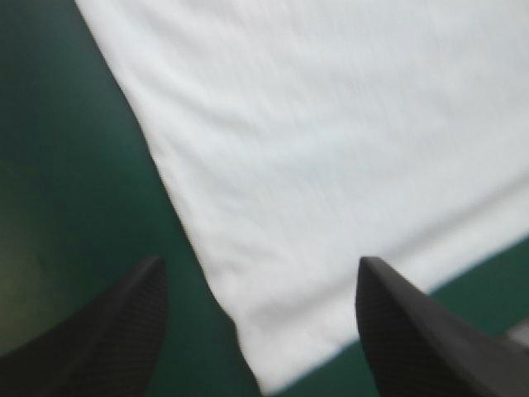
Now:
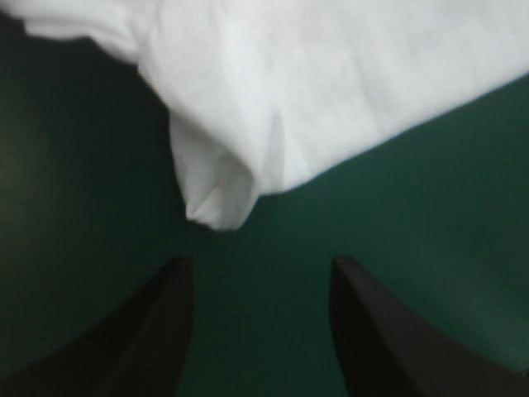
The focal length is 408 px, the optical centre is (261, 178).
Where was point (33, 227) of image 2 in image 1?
[40, 172]
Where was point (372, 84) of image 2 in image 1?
[277, 75]
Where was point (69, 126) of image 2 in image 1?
[70, 100]
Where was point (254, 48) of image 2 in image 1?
[191, 46]
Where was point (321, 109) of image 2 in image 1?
[242, 91]
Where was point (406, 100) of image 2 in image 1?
[303, 87]
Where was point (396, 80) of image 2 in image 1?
[294, 73]
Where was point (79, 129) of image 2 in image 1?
[77, 102]
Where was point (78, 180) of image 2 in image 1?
[74, 138]
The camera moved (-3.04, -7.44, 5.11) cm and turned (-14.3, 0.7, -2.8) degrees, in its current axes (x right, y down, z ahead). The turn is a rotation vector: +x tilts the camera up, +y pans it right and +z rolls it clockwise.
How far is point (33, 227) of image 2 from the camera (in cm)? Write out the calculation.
In image 1: (40, 172)
Lens distortion: small
Corrected for the turn = (40, 172) rotated by (14.3, -0.7, 2.8) degrees = (28, 56)
Shift in y = 56 − 227 = -171 px
Pixels from centre = 56 − 178 = -122 px
Depth = (focal length × move down − pixels from centre × move ahead) / shift = (408 × (-7.44) − (-122) × 5.11) / (-171) = (-3035.52 − (-623.42)) / (-171) = -2412.1 / (-171) = 14.1 cm
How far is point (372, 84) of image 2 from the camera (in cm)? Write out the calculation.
In image 1: (277, 75)
Lens distortion: small
Corrected for the turn = (277, 75) rotated by (14.3, -0.7, 2.8) degrees = (282, -42)
Shift in y = -42 − 84 = -126 px
Pixels from centre = -42 − 178 = -220 px
Depth = (focal length × move down − pixels from centre × move ahead) / shift = (408 × (-7.44) − (-220) × 5.11) / (-126) = (-3035.52 − (-1124.2)) / (-126) = -1911.32 / (-126) = 15.2 cm
